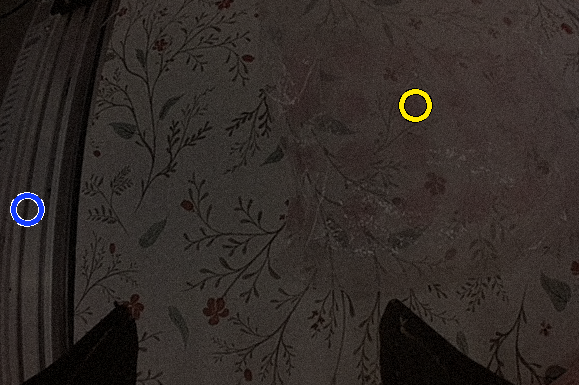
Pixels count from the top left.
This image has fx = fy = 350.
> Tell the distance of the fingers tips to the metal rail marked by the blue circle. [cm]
approximately 28.4cm
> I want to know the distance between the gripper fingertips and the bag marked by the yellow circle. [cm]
approximately 20.5cm
